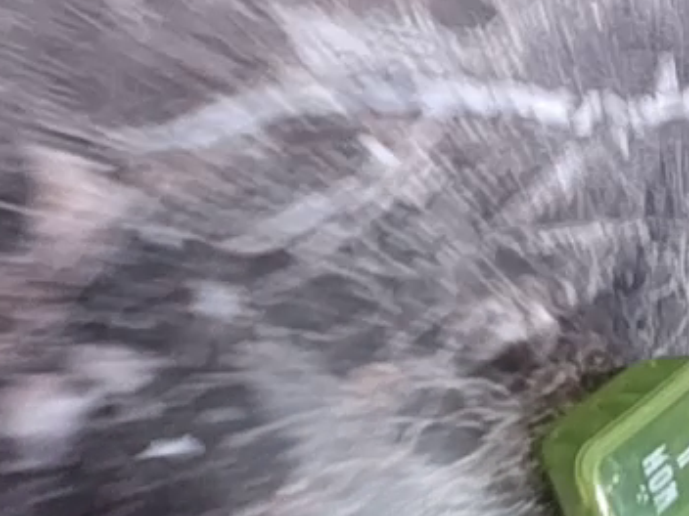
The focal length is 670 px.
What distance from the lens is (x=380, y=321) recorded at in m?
0.12

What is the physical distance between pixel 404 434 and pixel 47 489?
0.06 metres

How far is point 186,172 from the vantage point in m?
0.11

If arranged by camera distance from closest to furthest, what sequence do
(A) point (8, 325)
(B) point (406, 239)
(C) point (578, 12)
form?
(A) point (8, 325)
(B) point (406, 239)
(C) point (578, 12)

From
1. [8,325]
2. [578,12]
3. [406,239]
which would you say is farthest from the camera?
[578,12]

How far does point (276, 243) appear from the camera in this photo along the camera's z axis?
112 millimetres

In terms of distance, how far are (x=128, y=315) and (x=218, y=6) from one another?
5.6 centimetres

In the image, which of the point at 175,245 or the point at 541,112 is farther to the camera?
the point at 541,112

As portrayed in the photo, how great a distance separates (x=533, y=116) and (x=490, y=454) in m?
0.07

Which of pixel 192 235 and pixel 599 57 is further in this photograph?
pixel 599 57

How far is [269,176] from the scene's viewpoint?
0.11 metres

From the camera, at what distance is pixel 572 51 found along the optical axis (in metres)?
0.14

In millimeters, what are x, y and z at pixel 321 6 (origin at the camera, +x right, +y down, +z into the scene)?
(-4, -47, 120)

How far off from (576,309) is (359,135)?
0.185ft

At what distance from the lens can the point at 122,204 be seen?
0.341 feet

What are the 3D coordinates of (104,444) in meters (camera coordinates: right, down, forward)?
(-0.038, 0.029, 0.098)

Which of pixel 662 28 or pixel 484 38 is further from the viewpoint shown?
pixel 662 28

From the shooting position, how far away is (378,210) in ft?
0.39

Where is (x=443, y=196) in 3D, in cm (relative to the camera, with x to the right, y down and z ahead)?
(1.8, -1.1, 12.4)

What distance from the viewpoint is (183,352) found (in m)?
0.10

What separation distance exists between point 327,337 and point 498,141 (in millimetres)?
52

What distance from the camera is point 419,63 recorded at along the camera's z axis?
0.412 ft

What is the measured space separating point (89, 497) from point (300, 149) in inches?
2.67
